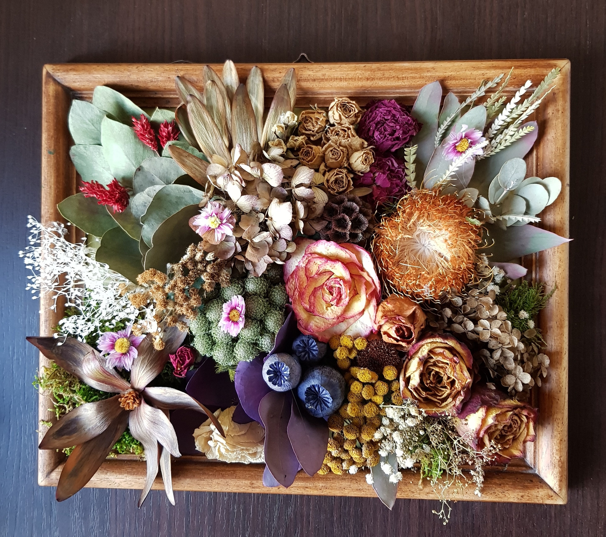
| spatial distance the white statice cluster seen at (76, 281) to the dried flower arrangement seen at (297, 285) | 0.16 metres |
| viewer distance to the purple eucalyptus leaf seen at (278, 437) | 0.29 metres |
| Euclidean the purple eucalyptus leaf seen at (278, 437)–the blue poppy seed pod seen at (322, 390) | 0.04 metres |
